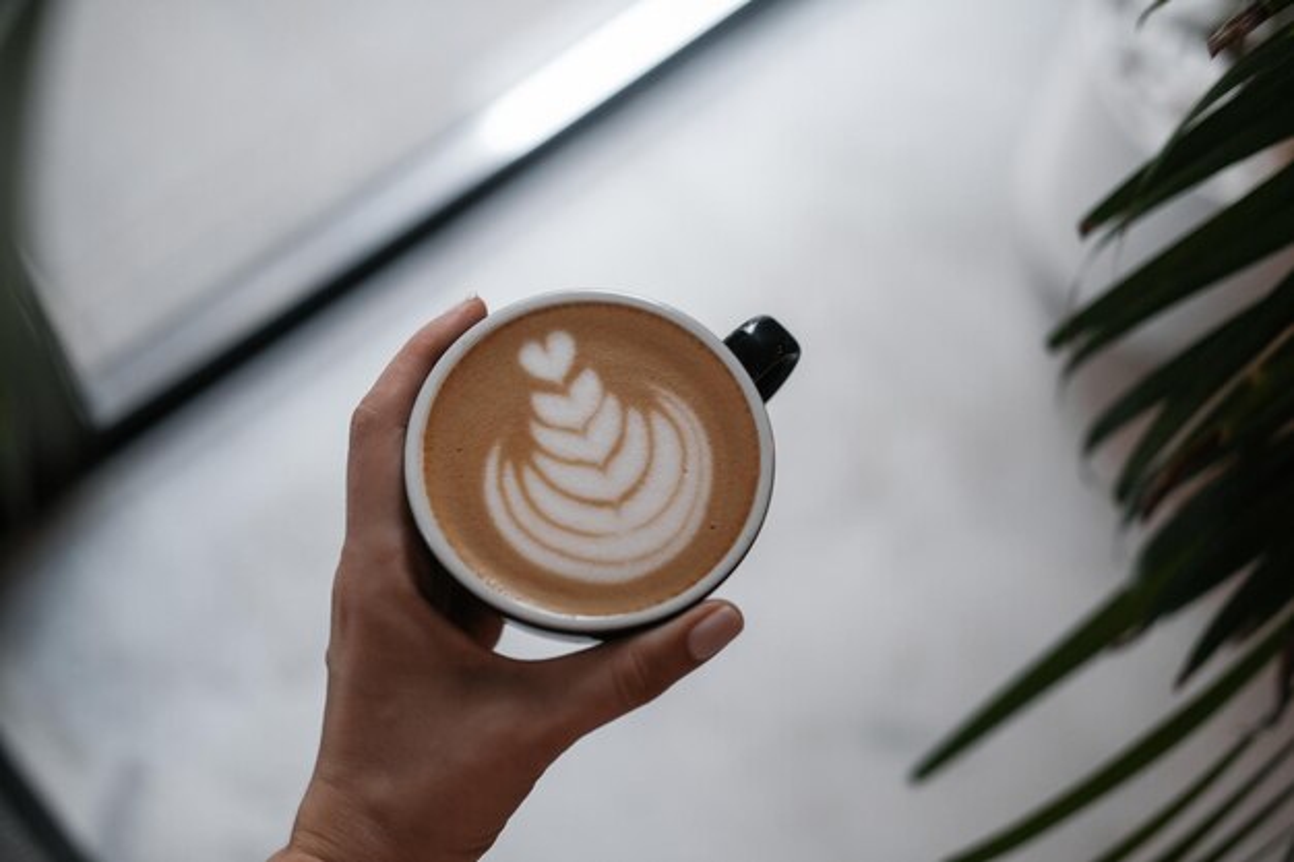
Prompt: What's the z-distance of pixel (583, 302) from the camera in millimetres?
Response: 573

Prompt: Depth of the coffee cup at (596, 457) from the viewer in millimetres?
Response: 559

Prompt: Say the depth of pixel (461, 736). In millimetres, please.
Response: 566

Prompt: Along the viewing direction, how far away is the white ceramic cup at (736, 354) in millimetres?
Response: 578

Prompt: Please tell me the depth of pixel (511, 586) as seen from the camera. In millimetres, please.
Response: 548

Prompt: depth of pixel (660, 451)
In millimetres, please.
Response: 563

